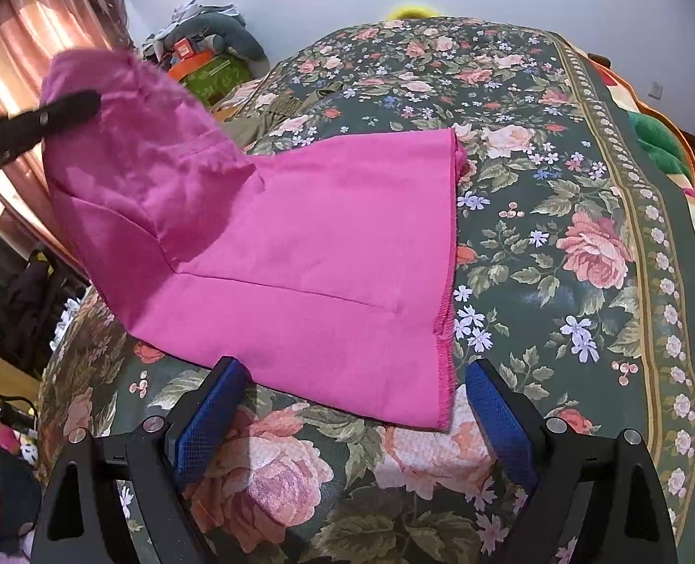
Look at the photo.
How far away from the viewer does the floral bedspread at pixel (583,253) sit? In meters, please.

0.140 m

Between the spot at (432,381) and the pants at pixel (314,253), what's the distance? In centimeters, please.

9.1 cm

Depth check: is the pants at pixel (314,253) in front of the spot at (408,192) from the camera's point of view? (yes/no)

yes

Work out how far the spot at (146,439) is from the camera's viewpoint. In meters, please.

0.060 m

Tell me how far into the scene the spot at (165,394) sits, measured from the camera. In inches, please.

4.2 in

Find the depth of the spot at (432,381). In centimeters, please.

11.0 cm

